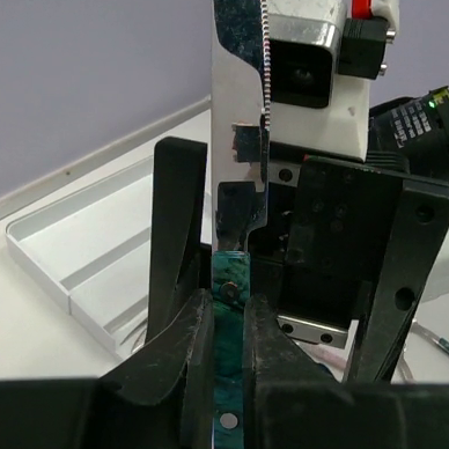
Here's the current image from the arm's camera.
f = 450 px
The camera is 19.7 in above the table.
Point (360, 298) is 13.8 in above the table.
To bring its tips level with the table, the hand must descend 14.9 in.
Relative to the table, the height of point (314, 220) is 14.7 in.
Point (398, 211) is 15.6 in above the table.
